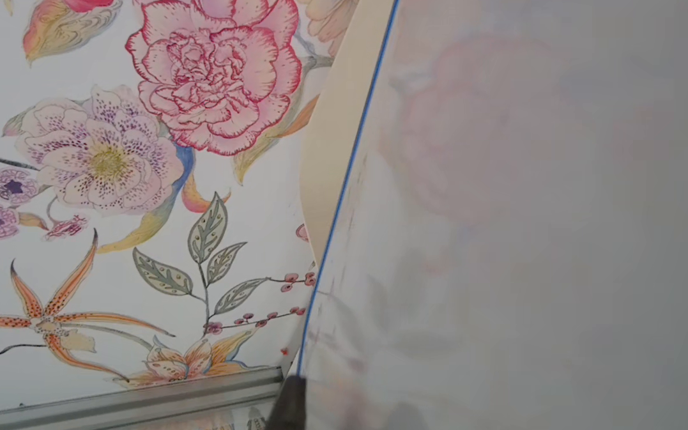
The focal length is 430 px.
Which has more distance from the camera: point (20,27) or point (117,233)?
Point (117,233).
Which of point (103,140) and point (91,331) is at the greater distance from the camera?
Point (91,331).
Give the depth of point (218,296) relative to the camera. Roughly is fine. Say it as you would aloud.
Fifty-two centimetres.
